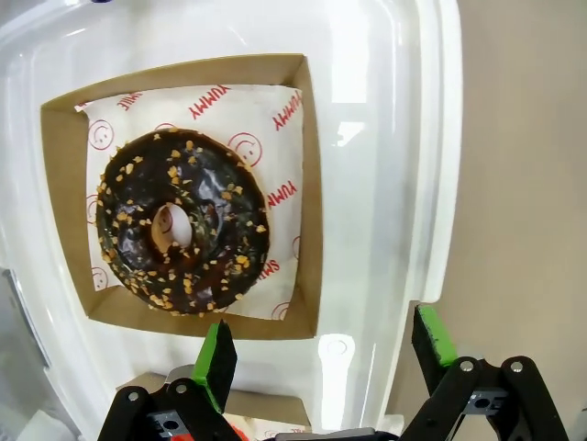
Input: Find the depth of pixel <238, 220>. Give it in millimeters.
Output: 144 mm
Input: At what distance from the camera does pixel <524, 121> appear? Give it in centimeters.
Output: 14.7 cm
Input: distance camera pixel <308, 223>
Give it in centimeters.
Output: 16.3 cm
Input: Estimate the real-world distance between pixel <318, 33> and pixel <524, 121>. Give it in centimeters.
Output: 12.1 cm
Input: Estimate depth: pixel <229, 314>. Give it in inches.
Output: 7.1 in
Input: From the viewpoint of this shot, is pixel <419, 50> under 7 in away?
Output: yes
